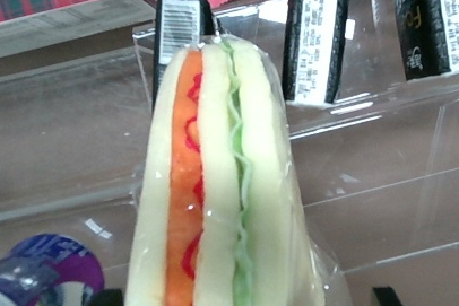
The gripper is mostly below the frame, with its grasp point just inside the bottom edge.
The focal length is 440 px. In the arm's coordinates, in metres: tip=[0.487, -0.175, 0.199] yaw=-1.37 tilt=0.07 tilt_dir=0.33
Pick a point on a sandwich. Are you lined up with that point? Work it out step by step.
Sandwich: at (224, 234)
Where the gripper would land: (251, 293)
Offset right in the picture ≈ -0.006 m
Offset up in the picture ≈ 0.026 m
Picture right, in the arm's axes = (cos(yaw), sin(yaw)) = (cos(-1.37), sin(-1.37)) = (0.199, -0.980)
Picture up, in the arm's axes = (-sin(yaw), cos(yaw)) = (0.980, 0.199)
Move = offset right * picture right + offset up * picture up = -0.006 * (0.199, -0.980) + 0.026 * (0.980, 0.199) = (0.024, 0.011) m
Target = tip + move = (0.487, -0.175) + (0.024, 0.011) = (0.511, -0.164) m
Length of the move = sqrt(0.024^2 + 0.011^2) = 0.026 m
Lined up (within 0.02 m)? 0.026 >= 0.02, so no
